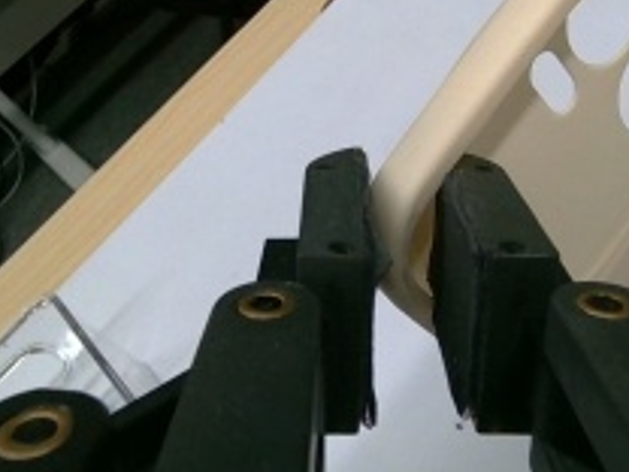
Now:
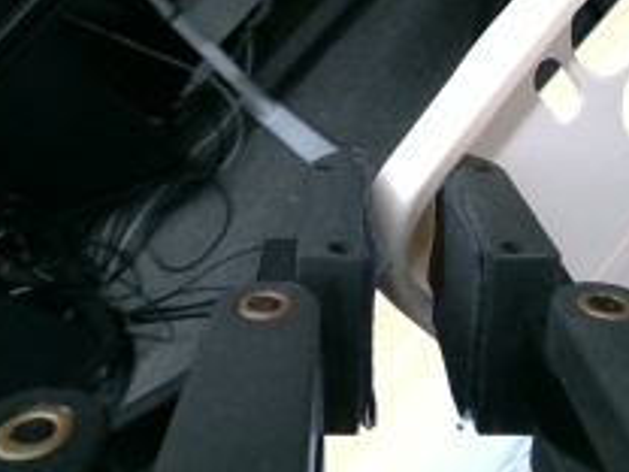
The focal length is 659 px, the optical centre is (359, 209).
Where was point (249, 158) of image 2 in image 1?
[28, 196]
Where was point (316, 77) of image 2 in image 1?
[103, 116]
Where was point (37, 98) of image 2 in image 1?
out of view
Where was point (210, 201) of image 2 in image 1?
out of view
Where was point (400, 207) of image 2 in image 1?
moved
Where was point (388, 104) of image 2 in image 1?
hidden
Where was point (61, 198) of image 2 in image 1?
out of view
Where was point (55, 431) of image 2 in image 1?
on the gripper
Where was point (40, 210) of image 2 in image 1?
out of view
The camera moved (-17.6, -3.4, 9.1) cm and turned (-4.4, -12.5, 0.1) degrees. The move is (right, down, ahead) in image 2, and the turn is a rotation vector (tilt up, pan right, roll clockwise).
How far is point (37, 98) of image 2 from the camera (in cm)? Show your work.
Match in image 1: out of view, so can't triangulate
Depth ≈ 146.0 cm
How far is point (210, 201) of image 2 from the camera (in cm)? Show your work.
Match in image 1: out of view, so can't triangulate
Depth ≈ 166.3 cm
